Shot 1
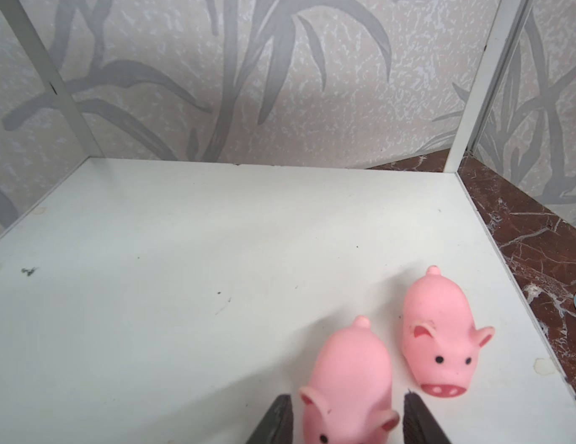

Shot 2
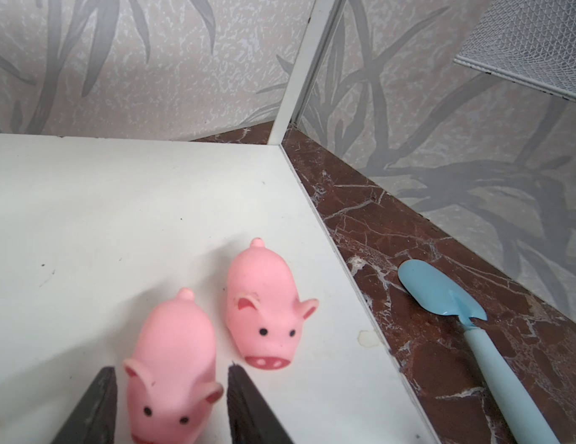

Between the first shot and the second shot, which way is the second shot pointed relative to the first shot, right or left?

right

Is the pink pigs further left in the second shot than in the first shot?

yes

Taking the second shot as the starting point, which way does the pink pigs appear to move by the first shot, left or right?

right

